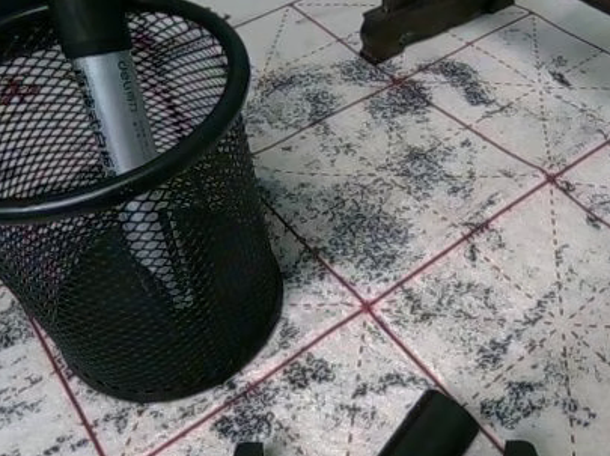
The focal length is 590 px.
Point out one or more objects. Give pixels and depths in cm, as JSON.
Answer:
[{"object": "pen holder", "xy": [106, 259], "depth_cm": 15.0}]

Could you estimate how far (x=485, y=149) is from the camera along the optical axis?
0.860 ft

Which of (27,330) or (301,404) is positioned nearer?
(301,404)

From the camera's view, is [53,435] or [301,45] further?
[301,45]

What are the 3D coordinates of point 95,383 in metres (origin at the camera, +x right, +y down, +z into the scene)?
(-0.069, 0.051, 0.198)

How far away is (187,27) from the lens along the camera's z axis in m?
0.18

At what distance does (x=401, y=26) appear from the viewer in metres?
0.31

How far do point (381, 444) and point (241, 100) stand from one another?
112mm

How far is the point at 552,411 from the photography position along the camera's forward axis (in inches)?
7.14

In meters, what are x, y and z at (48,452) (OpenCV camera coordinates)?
(-0.082, 0.072, 0.191)

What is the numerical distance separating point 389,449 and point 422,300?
0.215 feet

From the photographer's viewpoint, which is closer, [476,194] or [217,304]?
[217,304]

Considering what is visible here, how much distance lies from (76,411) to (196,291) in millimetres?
69

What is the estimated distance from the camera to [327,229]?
0.794 ft

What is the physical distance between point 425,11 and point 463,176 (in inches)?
4.17

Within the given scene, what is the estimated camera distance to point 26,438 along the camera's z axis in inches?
7.68

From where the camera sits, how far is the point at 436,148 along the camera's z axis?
26.6cm

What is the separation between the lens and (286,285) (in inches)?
8.92
